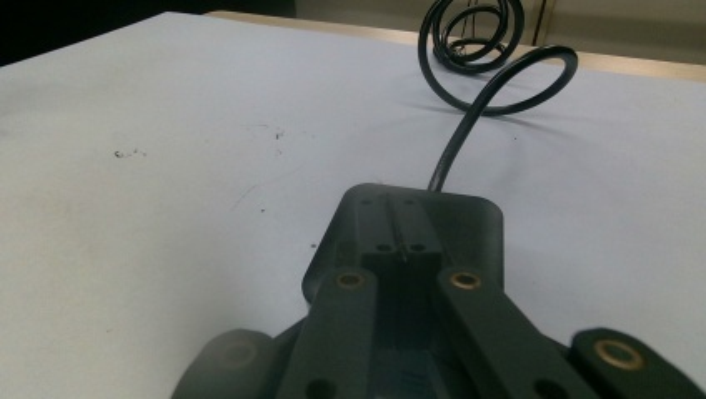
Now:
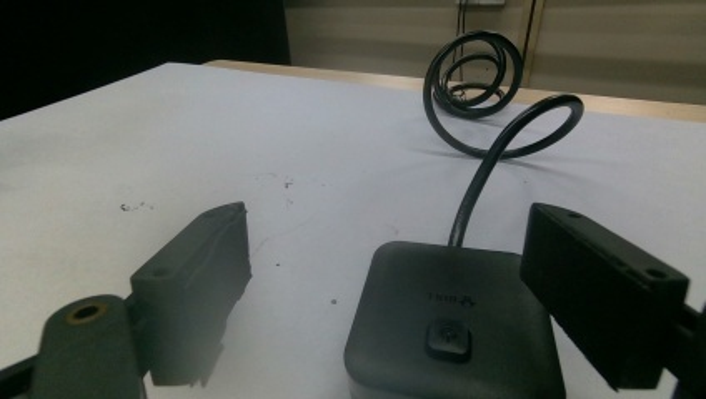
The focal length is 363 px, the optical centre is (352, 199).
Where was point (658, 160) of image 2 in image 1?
[654, 120]
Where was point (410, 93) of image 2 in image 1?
[411, 48]
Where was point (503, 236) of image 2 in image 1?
[486, 190]
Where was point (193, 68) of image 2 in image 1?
[193, 19]
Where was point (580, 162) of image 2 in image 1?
[574, 120]
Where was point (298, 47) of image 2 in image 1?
[303, 2]
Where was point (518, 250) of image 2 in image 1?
[494, 200]
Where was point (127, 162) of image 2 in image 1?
[122, 110]
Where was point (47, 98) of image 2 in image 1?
[46, 47]
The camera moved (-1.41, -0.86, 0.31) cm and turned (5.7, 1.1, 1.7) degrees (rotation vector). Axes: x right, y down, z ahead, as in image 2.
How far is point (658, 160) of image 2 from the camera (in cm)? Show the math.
Same point in image 1: (654, 120)
Lens distortion: small
With the camera's turn undone = (654, 120) rotated by (-5.7, -1.1, -1.7) degrees = (635, 150)
Disparity in x = 635 - 658 = -23 px
Pixels from centre = 635 - 352 = 283 px
Depth = (focal length * move right - pixels from centre * move ahead) / disparity = (363 * (-1.41) - 283 * 0.31) / (-23) = (-511.83 - 87.73) / (-23) = -599.56 / (-23) = 26.1 cm
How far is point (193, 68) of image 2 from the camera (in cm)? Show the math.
Same point in image 1: (193, 19)
Lens distortion: small
With the camera's turn undone = (193, 19) rotated by (-5.7, -1.1, -1.7) degrees = (187, 65)
Disparity in x = 187 - 193 = -6 px, too small to triangulate
Depth: about 60.7 cm
